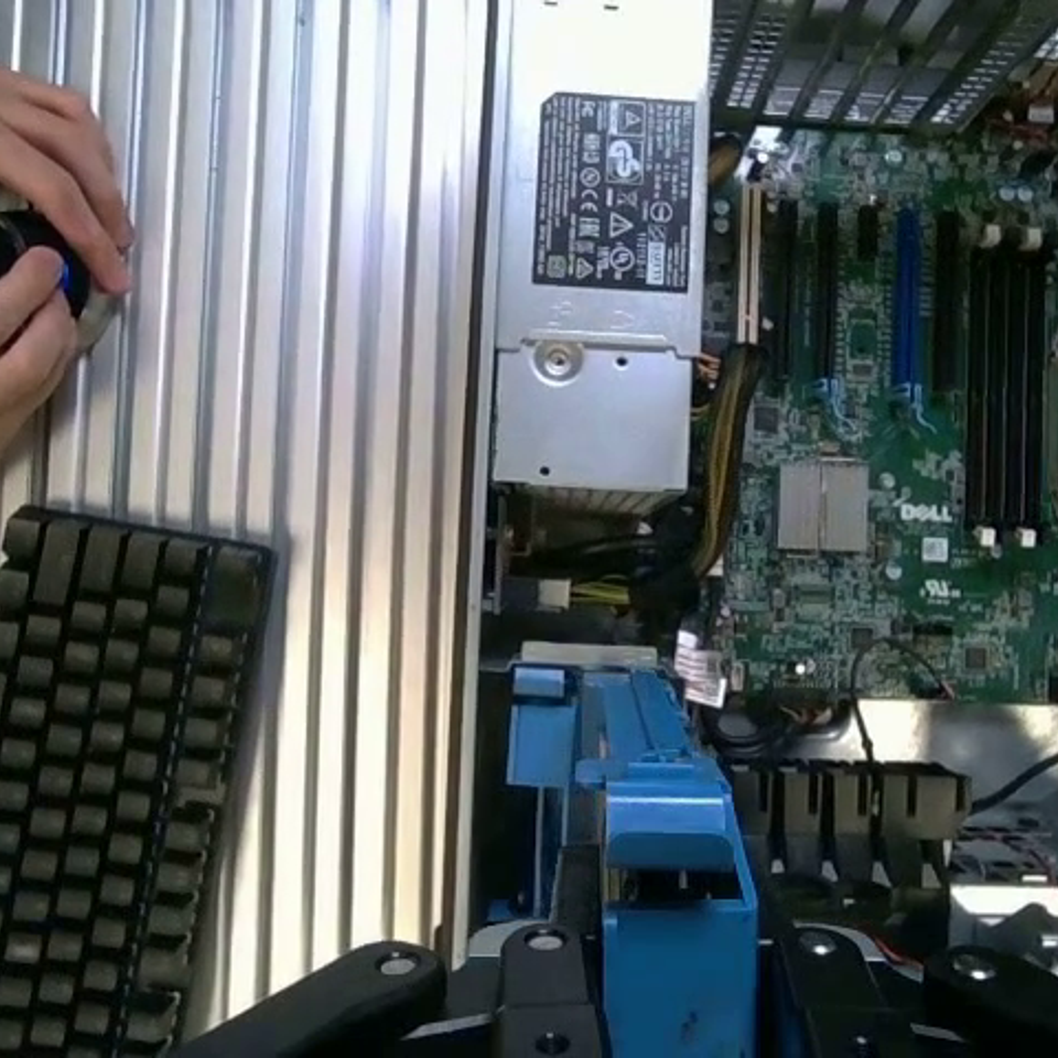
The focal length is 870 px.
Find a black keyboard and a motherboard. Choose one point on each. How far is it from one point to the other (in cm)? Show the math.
Black keyboard: at (111, 688), depth ~ 39.3 cm
Motherboard: at (1021, 439), depth ~ 42.6 cm
Offset across the image ~ 44.8 cm
Depth offset = 42.6 - 39.3 = 3.3 cm
Distance = sqrt(offset across the image**2 + depth offset**2) = sqrt(44.8**2 + 3.3**2) = 44.9 cm
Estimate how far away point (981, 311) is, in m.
0.429
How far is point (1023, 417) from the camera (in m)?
0.427
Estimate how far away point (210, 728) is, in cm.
39.6
